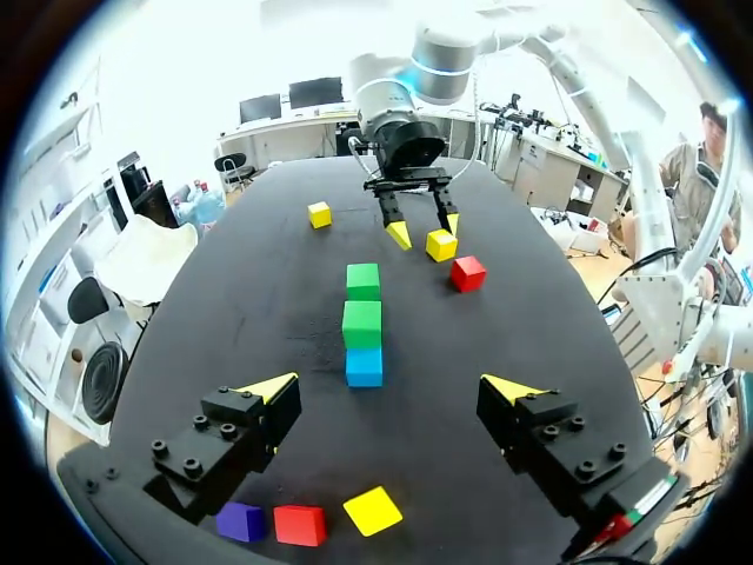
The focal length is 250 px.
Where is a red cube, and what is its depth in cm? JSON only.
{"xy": [468, 273], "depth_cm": 27.9}
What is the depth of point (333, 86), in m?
2.053
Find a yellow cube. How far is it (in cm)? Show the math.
Pixel: (440, 241)
Edges: (426, 246), (457, 246)
Size in pixels = 457 - 426 = 31 px
Real size ≈ 4.3 cm
Depth = focal length · real size / size in pixels = 250 · 4.3 / 31 = 34.7 cm
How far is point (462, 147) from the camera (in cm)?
253.7
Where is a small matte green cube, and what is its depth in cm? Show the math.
Pixel: (361, 277)
Edges: (346, 282), (379, 282)
Size in pixels = 379 - 346 = 33 px
Real size ≈ 3.0 cm
Depth = focal length · real size / size in pixels = 250 · 3.0 / 33 = 22.7 cm
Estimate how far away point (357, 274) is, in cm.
23.3
